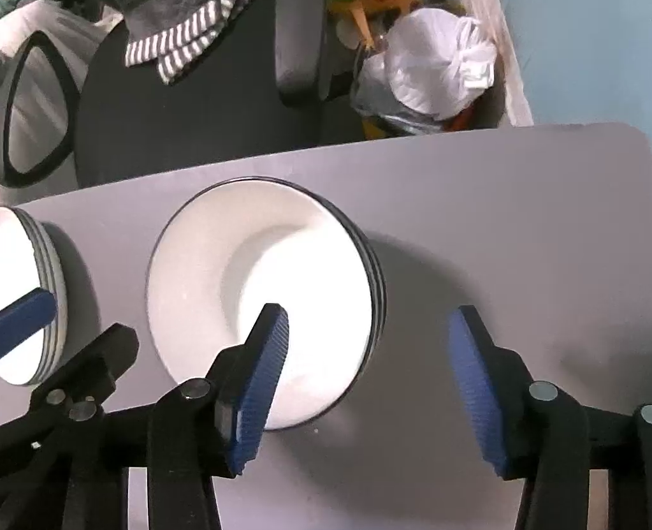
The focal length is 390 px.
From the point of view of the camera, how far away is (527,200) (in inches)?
8.91

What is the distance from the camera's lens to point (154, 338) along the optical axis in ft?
0.583

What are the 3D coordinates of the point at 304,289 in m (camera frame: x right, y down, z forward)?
(-0.012, 0.013, 0.212)

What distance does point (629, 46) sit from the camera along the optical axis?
19.7cm

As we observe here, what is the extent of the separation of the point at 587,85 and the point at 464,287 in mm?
249

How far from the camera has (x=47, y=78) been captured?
0.835 metres

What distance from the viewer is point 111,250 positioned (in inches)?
11.99

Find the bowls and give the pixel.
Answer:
[257,296]

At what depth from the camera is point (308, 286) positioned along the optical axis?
0.212m

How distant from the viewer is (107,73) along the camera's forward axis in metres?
0.573

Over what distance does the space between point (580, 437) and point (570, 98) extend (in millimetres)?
402

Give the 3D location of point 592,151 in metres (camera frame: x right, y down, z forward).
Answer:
(0.179, -0.073, 0.212)

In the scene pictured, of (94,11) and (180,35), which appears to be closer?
(180,35)

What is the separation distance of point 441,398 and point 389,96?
56.4 cm

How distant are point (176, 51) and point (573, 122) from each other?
574 millimetres

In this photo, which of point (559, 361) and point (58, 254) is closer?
point (559, 361)

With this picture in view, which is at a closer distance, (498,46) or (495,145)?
(495,145)

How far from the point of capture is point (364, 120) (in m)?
0.733

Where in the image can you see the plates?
(15,296)
